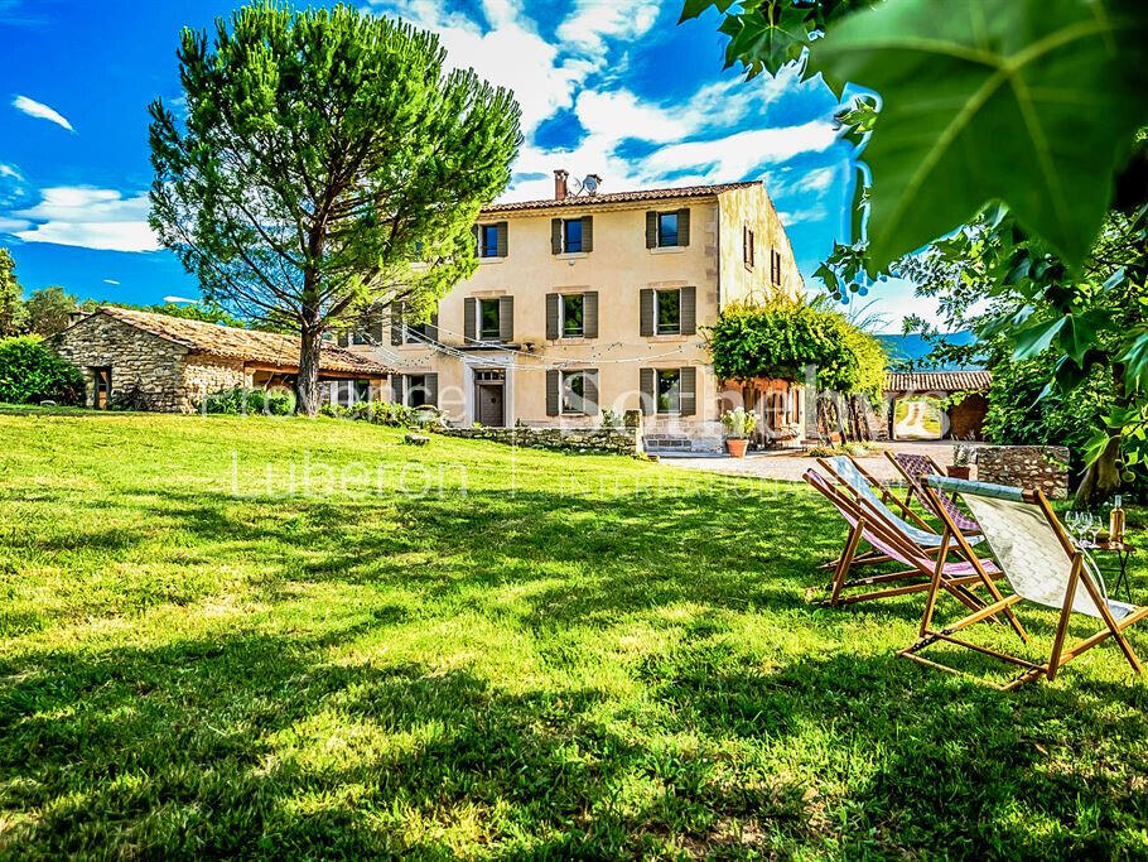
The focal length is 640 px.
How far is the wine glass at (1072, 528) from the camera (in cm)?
577.0
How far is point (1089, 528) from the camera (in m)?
5.637
